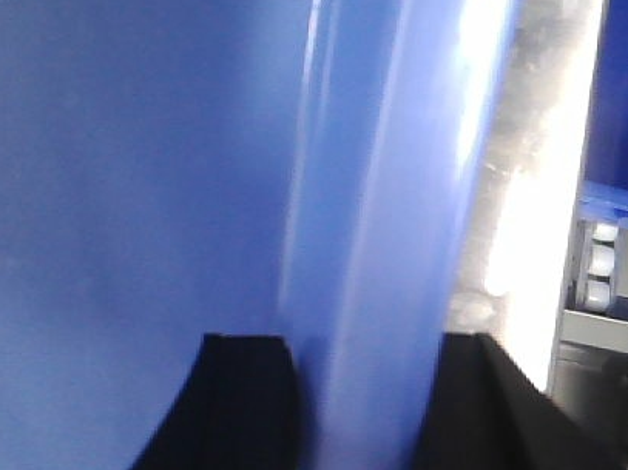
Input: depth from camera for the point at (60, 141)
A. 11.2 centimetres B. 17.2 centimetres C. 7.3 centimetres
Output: B
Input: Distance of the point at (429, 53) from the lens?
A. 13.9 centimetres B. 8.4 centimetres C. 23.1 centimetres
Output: B
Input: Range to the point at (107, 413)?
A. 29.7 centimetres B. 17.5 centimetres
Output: B
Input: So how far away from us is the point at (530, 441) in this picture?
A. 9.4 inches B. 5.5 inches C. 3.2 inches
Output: C
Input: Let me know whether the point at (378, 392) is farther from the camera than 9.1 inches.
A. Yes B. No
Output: B
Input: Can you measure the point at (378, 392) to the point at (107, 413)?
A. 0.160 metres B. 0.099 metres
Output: B
